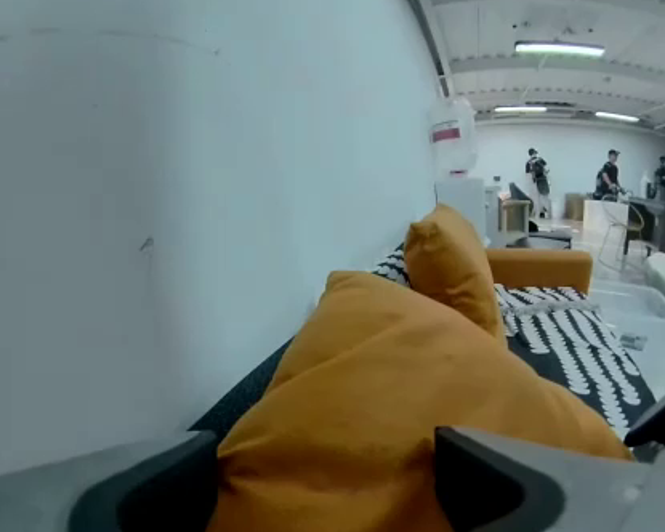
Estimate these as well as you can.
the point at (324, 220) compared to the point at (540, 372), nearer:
point at (324, 220)
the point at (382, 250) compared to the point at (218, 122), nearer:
point at (218, 122)
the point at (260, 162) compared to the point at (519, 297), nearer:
point at (260, 162)
